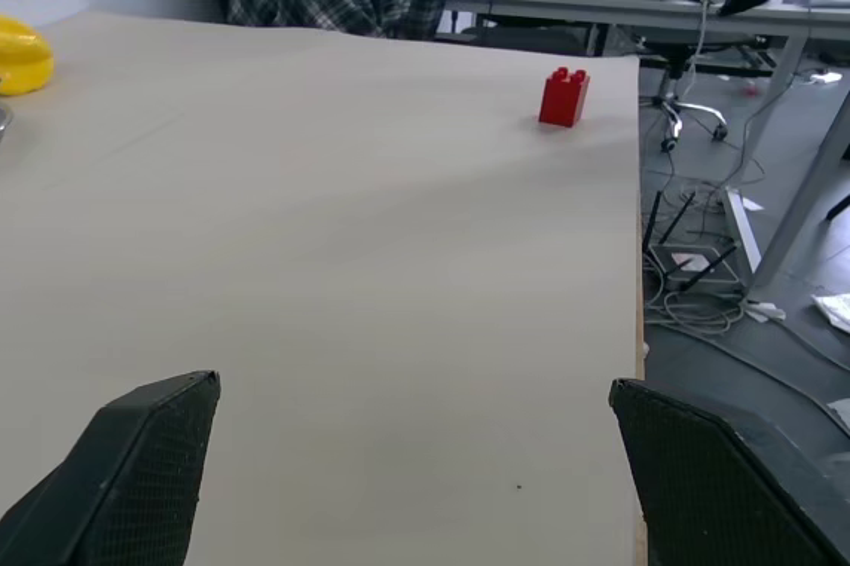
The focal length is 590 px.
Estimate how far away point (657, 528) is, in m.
0.087
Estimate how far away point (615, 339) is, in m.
0.286
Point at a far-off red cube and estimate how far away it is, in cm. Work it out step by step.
Location: (565, 97)
Opposite edges: (542, 93), (584, 101)
Size in pixels = √((584 - 542)² + (101 - 93)²) = 43 px
Physical size ≈ 3.8 cm
Depth = focal length · physical size / size in pixels = 590 · 3.8 / 43 = 52.1 cm
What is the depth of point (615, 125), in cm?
53.2
